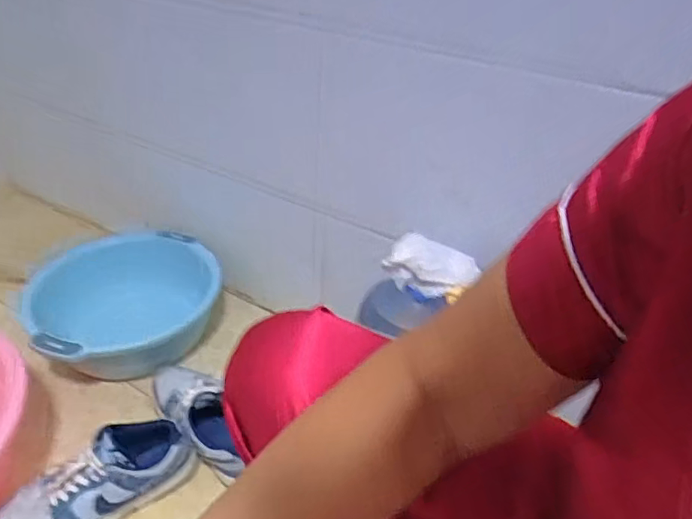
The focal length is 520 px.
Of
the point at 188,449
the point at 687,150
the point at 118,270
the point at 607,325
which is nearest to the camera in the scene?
the point at 687,150

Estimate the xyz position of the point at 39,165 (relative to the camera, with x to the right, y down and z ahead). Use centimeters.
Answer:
(-72.6, -22.3, 124.2)

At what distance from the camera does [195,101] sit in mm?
986

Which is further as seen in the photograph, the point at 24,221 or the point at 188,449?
the point at 24,221

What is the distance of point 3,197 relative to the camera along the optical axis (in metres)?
1.323

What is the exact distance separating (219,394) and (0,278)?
29.01 inches

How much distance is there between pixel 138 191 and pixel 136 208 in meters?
0.084

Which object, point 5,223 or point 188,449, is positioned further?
point 5,223

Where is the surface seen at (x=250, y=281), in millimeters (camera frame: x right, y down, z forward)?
(-231, 54, 1268)

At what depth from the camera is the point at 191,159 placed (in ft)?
3.685

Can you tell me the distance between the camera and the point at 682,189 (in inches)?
8.43

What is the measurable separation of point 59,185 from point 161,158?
31.8 cm

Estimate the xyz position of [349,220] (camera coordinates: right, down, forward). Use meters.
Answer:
(0.006, -0.065, 0.888)

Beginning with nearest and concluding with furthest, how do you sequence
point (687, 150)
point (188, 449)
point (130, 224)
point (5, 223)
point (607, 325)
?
point (687, 150) → point (607, 325) → point (188, 449) → point (5, 223) → point (130, 224)

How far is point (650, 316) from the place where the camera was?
0.705 ft

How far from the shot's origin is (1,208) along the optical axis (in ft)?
4.369

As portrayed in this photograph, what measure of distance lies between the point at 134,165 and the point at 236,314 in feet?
1.437

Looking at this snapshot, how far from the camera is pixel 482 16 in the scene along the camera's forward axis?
19.25 inches

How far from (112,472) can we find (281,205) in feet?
1.738

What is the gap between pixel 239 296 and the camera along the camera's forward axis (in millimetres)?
1177

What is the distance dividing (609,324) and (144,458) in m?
0.792

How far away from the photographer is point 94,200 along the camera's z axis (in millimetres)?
1384
